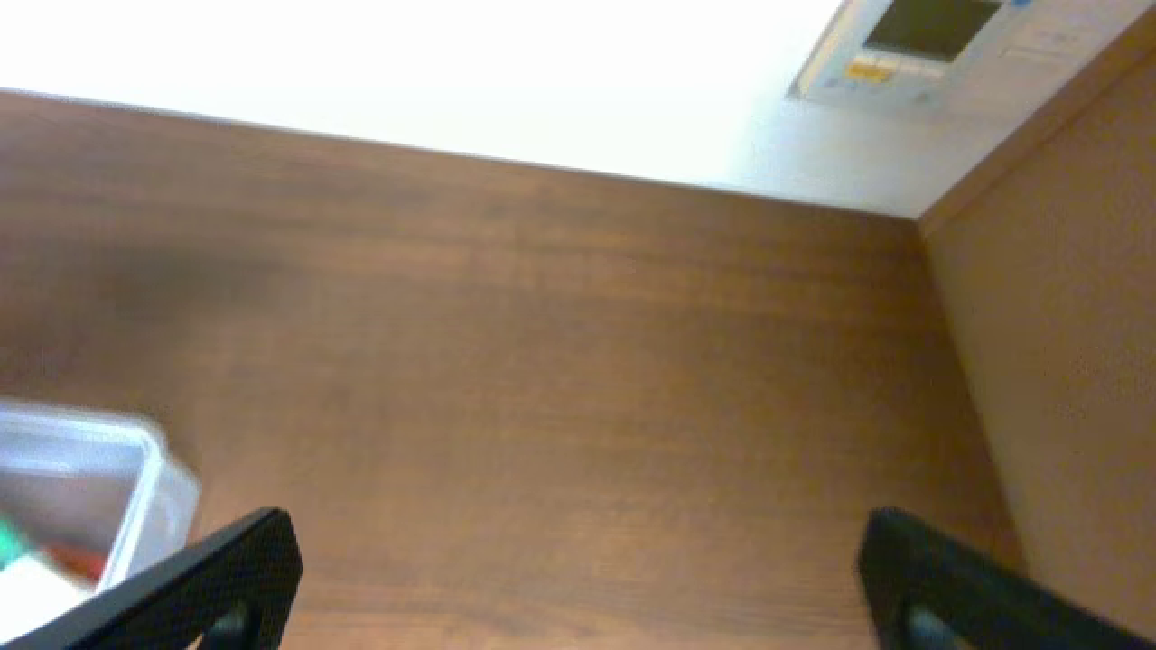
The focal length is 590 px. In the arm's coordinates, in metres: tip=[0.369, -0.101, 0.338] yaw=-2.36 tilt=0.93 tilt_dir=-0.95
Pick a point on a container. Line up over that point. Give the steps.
Container: pixel (98, 493)
Where the gripper would land: (467, 610)
Error right in the picture ≈ -0.250 m
Error up in the picture ≈ 0.066 m
Picture right, in the arm's axes = (cos(yaw), sin(yaw)) = (cos(-2.36), sin(-2.36)) = (-0.710, -0.704)
Picture up, in the arm's axes = (-sin(yaw), cos(yaw)) = (0.704, -0.710)
Move = error right × picture right + error up × picture up = -0.250 × (-0.710, -0.704) + 0.066 × (0.704, -0.710) = (0.224, 0.129) m
New position = tip + move = (0.369, -0.101) + (0.224, 0.129) = (0.593, 0.028) m
Length of the move = √(0.224² + 0.129²) = 0.258 m
Lined up before moving (within 0.02 m)? 0.258 ≥ 0.02, so no
